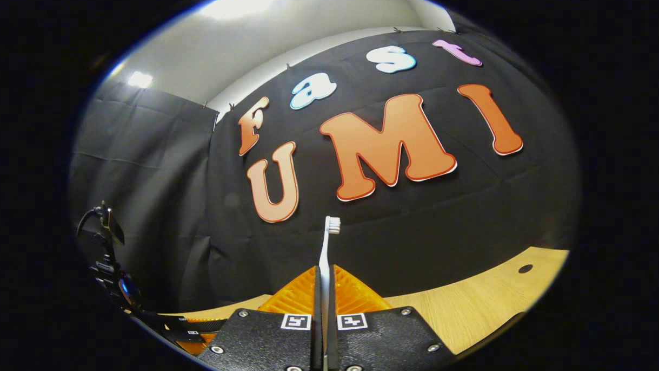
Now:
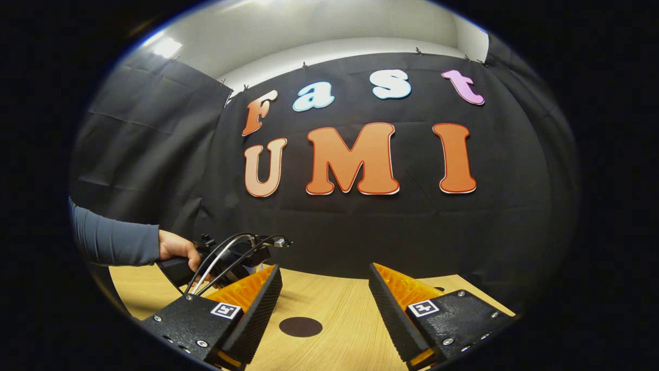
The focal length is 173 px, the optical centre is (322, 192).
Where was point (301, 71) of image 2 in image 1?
[287, 72]
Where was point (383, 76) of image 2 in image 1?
[379, 54]
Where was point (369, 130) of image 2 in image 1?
[394, 105]
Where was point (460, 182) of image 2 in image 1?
[509, 140]
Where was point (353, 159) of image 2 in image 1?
[389, 141]
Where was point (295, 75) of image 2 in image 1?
[283, 77]
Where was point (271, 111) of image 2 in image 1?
[267, 119]
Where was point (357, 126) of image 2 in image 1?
[377, 105]
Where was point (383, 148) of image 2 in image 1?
[419, 120]
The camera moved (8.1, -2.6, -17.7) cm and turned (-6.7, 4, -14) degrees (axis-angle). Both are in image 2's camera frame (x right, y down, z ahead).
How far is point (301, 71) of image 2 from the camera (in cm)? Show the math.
Match in image 1: (287, 72)
Lens distortion: too large to triangulate
Depth ≈ 81.1 cm
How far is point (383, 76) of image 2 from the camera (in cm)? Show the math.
Match in image 1: (379, 54)
Lens distortion: too large to triangulate
Depth ≈ 58.4 cm
